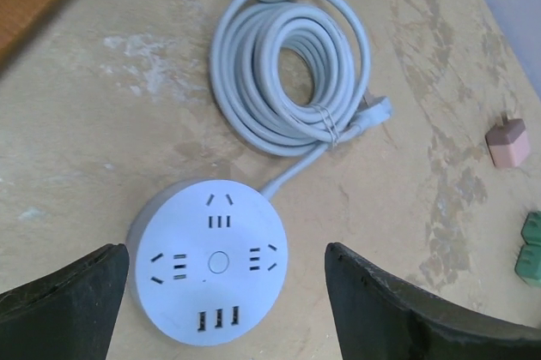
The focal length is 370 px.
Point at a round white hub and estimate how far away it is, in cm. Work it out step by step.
Location: (211, 276)
Endpoints: (196, 182), (225, 343)
Apparent size = √((225 − 196)² + (343 − 182)²) = 164 px
Actual size ≈ 10.7 cm
Distance from the camera = focal length × actual size / apparent size = 370 × 10.7 / 164 = 24.1 cm
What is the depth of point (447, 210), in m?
0.401
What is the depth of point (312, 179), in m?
0.310
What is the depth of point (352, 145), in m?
0.331
